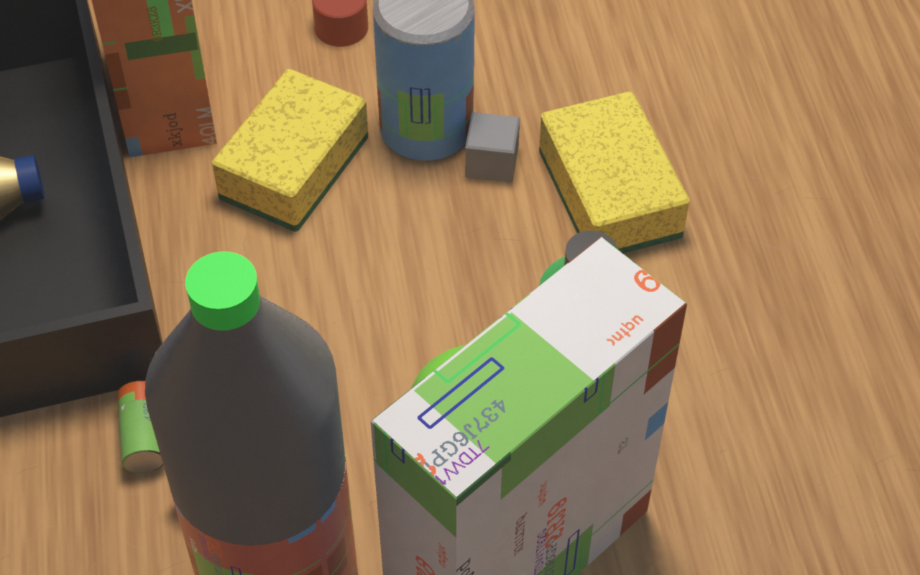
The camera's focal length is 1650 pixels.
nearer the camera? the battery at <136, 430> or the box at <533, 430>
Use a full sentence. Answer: Between the battery at <136, 430> and the box at <533, 430>, the one closer to the camera is the box.
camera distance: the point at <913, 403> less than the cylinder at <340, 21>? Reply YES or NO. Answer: YES.
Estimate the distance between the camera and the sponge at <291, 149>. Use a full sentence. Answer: In camera coordinates, the sponge at <291, 149> has a depth of 43.2 inches.
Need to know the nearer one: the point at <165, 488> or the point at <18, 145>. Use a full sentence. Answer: Of the point at <18, 145> and the point at <165, 488>, the one nearer the lens is the point at <165, 488>.
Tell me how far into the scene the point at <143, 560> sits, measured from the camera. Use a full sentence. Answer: The point at <143, 560> appears at a camera distance of 37.9 inches.
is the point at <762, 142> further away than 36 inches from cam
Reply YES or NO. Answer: YES.
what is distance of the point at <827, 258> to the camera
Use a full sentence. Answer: The estimated depth of the point at <827, 258> from the camera is 43.1 inches.
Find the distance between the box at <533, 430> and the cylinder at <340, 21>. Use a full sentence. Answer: distance from the box at <533, 430> to the cylinder at <340, 21> is roughly 20.0 inches
